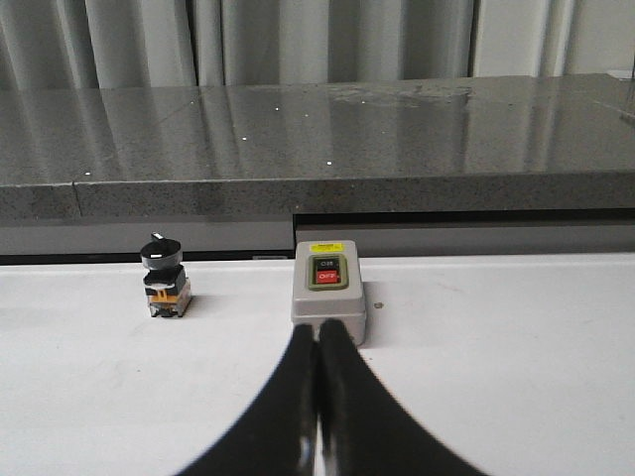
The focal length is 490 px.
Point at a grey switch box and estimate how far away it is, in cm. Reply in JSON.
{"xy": [327, 277], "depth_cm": 40.2}
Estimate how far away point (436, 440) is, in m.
0.07
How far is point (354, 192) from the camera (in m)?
0.49
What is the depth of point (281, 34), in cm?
107.1
